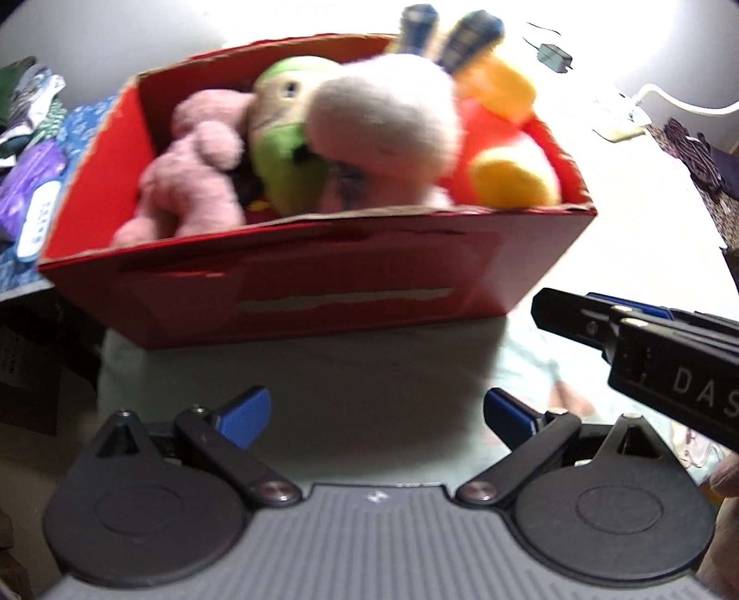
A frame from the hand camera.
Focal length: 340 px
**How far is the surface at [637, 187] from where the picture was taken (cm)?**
35.1 centimetres.

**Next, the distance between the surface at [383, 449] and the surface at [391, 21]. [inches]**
26.9 inches

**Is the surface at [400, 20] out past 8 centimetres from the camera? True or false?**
True.

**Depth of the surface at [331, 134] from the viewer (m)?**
0.135 metres, roughly.

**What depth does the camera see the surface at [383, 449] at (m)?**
Its depth is about 0.210 metres.

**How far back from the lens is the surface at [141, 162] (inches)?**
Looks like 8.4 inches.

